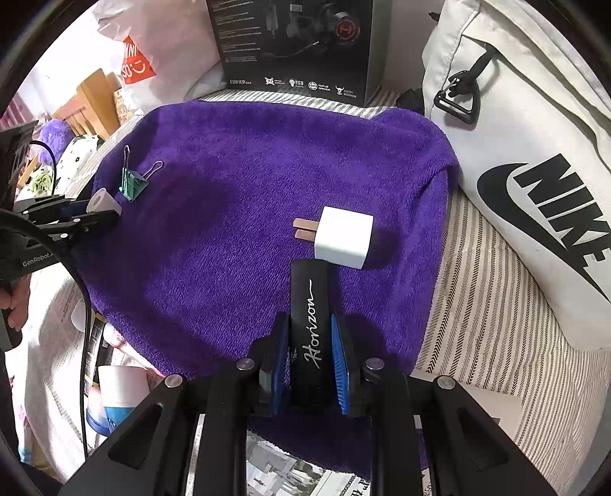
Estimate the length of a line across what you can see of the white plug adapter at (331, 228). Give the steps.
Physical size ≈ 3.0 cm
Opposite edges: (325, 260), (336, 208)
Apparent size = √((336 - 325)² + (260 - 208)²) = 53 px
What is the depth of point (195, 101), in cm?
19.7
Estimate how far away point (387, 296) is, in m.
0.131
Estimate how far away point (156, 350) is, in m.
0.092
